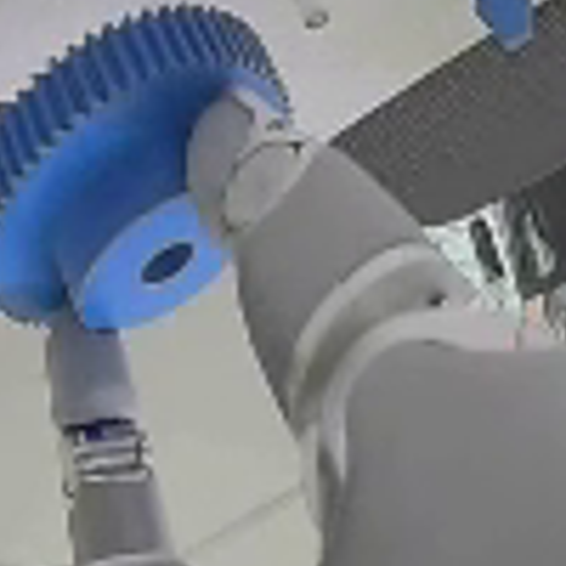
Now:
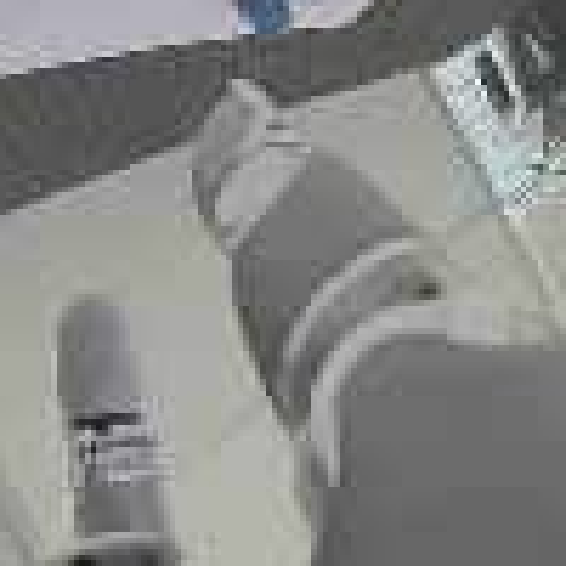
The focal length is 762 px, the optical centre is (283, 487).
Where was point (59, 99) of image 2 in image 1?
out of view
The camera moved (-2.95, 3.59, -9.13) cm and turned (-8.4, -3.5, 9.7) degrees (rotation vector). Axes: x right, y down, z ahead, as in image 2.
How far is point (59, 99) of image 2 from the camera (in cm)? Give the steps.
Match in image 1: out of view, so can't triangulate
Estimated depth ≈ 29.0 cm
